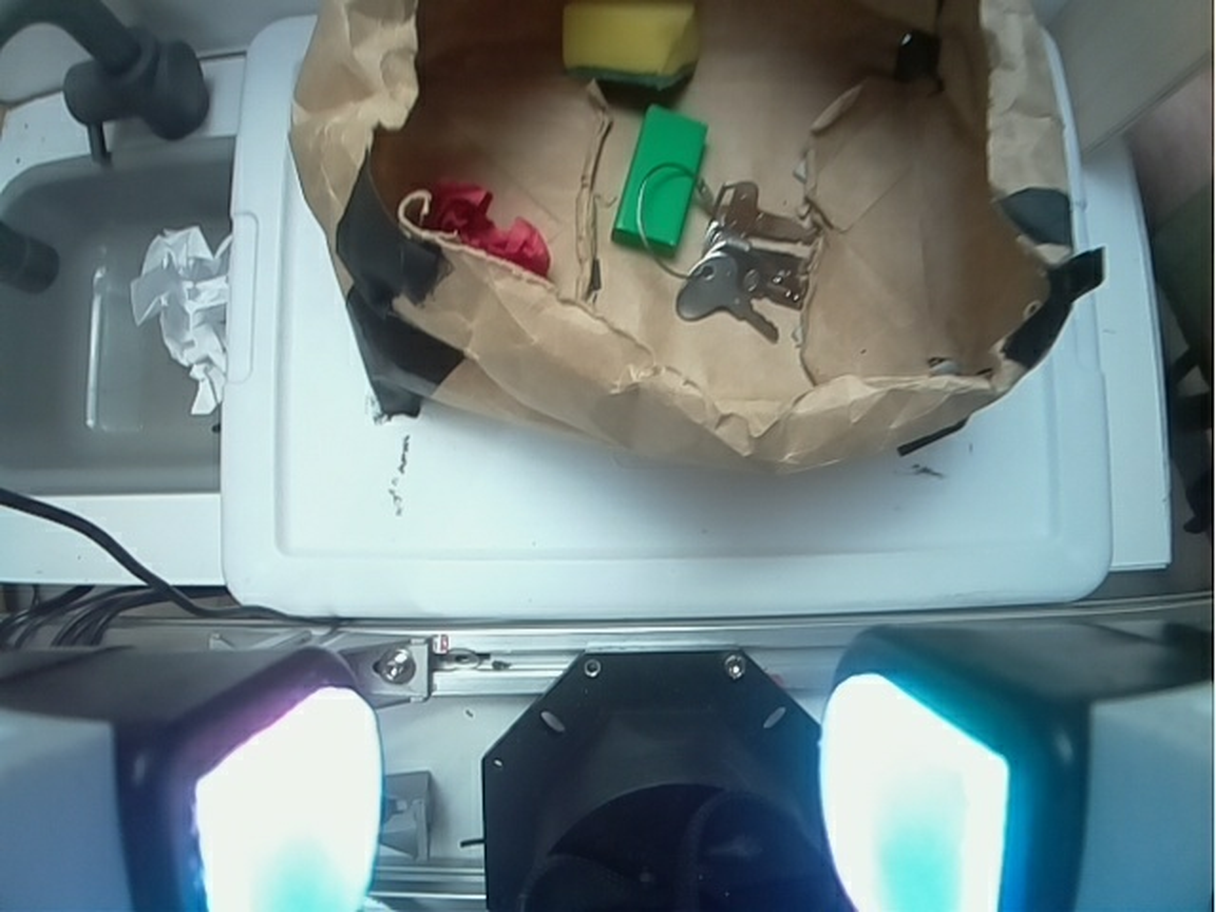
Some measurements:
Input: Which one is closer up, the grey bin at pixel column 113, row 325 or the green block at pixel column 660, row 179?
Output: green block
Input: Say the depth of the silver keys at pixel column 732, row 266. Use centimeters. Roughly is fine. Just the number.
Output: 28
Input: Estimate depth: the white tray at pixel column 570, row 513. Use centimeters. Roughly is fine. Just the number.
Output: 28
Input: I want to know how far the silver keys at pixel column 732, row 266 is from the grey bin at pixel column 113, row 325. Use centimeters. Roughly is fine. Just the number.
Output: 34
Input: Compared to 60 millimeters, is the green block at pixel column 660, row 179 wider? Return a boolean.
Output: false
